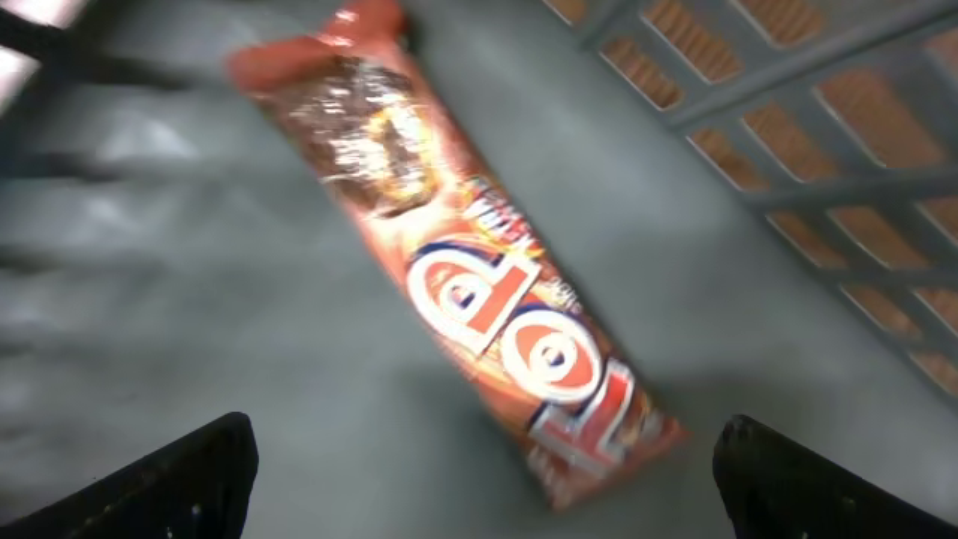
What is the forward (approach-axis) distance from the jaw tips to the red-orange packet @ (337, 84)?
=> Approximately 7.2 cm.
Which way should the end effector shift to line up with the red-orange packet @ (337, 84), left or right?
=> Left, no doubt.
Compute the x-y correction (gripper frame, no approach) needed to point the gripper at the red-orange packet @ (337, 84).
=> It's 4.0 cm to the left and 5.9 cm up in the gripper's frame.
